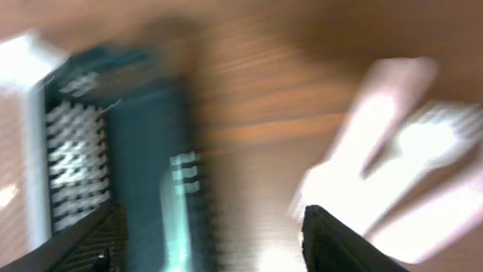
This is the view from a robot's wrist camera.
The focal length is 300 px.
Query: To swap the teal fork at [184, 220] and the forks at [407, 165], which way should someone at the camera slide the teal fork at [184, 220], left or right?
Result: right
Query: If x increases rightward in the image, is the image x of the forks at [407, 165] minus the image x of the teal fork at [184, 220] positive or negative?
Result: positive
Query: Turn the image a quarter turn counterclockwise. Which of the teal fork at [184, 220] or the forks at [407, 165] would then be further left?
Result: the forks
